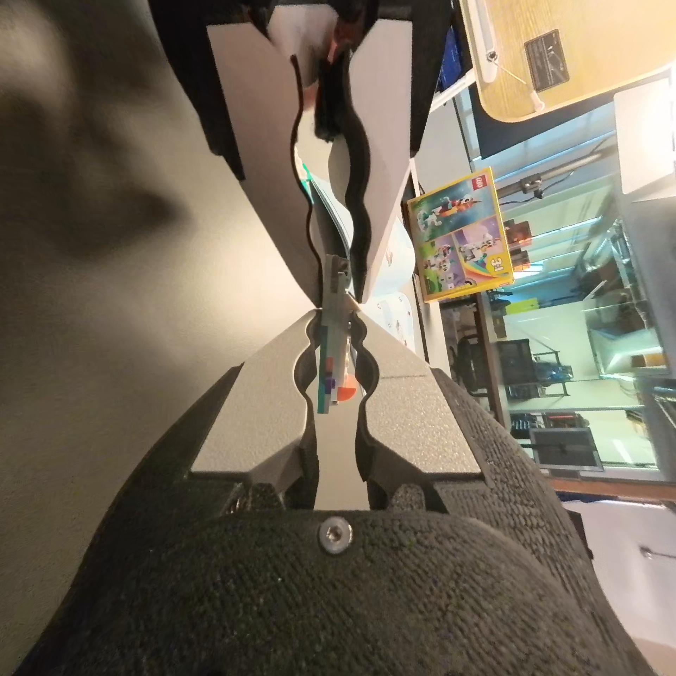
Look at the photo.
What depth would a depth sensor at the camera report for point (614, 586)? Measure in mm. Number only.
Answer:
4631
Between point (441, 289) and point (296, 95), which is nearer the lens?
Answer:
point (296, 95)
Please compare point (670, 451) and point (12, 413) and say which is nearer to the camera.
Answer:
point (12, 413)
Estimate the camera's range to point (166, 365). Measure in mm. Number only.
Answer:
122
Tell me the distance from the viewpoint to point (149, 186). Measure in mm. Number only.
Answer:
129
Measure how far point (614, 586) and point (670, 451) are from each other. Measure in mm. Number only.
Answer:
2451
Measure how far point (12, 413) and point (296, 95) are from each other. Measure in mm. Number only.
Answer:
133
